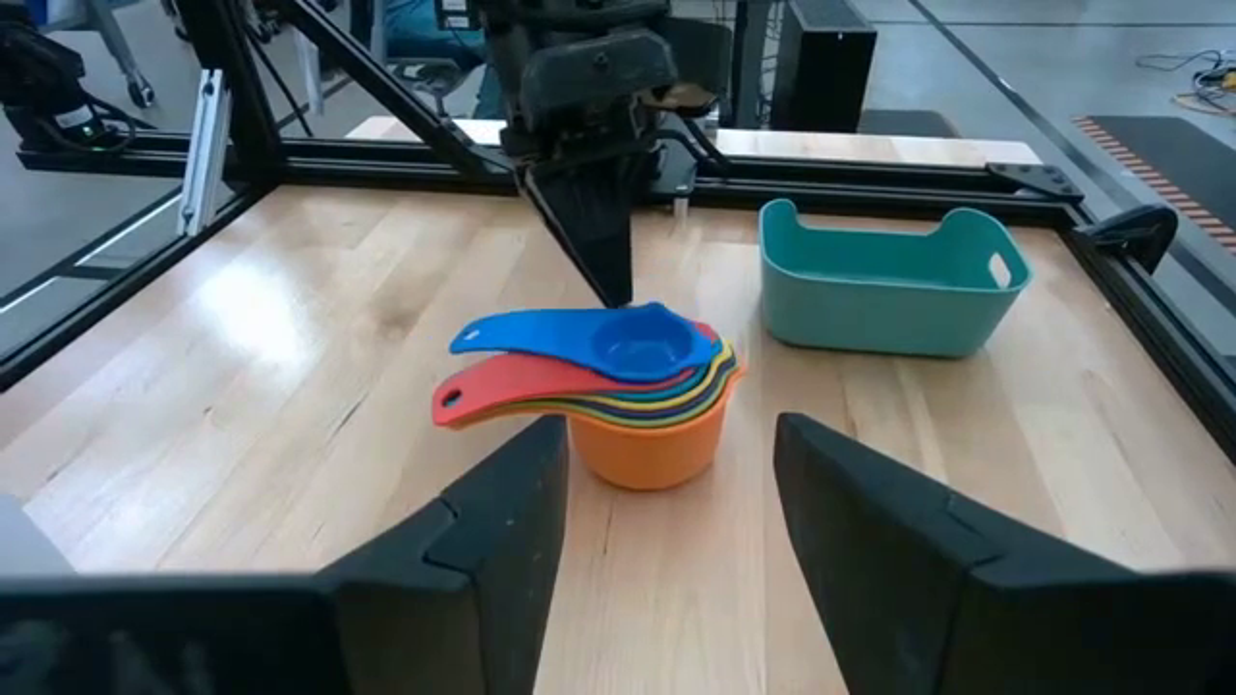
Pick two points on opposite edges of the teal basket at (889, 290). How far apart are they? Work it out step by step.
Real size: about 14.6 cm
Opposite edges: (762, 273), (1026, 287)
Size in the image = sqrt((1026 - 762)^2 + (287 - 273)^2) = 264 px
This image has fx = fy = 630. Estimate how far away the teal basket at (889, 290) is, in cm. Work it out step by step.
Depth = focal length * real size / size in the image = 630 * 14.6 / 264 = 34.8 cm
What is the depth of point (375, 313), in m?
0.45
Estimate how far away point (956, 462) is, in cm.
32.8
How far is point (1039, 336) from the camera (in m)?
0.41
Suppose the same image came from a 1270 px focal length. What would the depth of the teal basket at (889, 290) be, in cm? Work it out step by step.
Depth = focal length * real size / size in the image = 1270 * 14.6 / 264 = 70.2 cm
